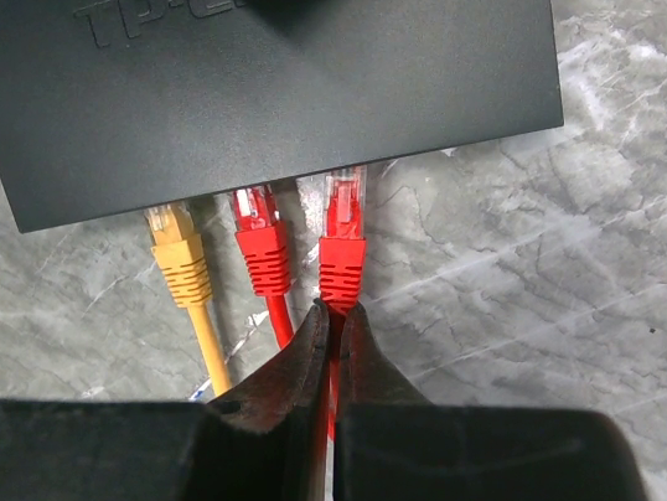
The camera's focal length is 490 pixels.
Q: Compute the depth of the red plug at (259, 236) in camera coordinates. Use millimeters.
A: 144 millimeters
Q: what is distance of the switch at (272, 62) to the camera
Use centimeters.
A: 12.4 centimeters
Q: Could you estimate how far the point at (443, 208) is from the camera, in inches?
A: 5.8 inches
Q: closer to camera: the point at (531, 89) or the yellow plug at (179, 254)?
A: The point at (531, 89)
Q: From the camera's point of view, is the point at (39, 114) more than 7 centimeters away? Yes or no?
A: Yes
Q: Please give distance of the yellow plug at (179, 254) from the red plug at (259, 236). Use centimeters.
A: 2.9 centimeters
